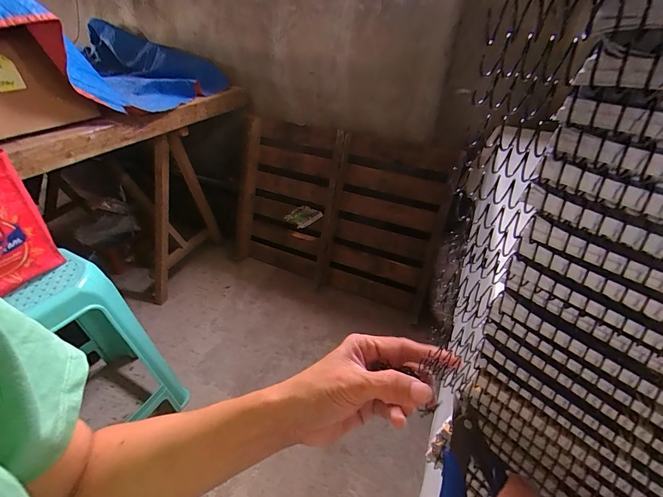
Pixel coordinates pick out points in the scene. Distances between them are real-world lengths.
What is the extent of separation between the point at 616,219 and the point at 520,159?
3.8cm

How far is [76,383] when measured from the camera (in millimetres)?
259

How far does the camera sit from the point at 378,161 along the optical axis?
1.332 meters

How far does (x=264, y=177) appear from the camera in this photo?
1.563 meters

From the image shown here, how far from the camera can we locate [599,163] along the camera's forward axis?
0.362 feet

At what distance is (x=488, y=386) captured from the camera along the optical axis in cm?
19.4

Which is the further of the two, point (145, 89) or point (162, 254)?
point (162, 254)

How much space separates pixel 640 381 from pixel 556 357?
0.030 meters

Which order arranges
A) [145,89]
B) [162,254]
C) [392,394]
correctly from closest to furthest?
[392,394] < [145,89] < [162,254]

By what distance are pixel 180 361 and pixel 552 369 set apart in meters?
1.345

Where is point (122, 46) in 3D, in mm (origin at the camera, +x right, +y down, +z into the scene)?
(-942, -910, 1462)

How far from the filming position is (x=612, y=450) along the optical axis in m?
0.155

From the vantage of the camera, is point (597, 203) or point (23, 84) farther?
point (23, 84)

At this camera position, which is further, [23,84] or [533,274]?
[23,84]

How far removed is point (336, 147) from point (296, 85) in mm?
320

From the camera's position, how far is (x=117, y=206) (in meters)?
1.973

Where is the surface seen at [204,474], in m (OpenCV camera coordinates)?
(-0.097, 0.174, 0.249)

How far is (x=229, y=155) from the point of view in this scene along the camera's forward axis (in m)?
1.579

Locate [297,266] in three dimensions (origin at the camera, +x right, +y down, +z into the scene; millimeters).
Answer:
(-171, 91, 1633)

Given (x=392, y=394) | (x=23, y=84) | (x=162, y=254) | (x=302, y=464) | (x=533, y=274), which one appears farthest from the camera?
(x=162, y=254)

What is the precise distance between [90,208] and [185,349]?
1.209 metres

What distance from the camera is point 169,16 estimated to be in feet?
4.655

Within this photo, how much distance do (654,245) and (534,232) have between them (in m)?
0.037
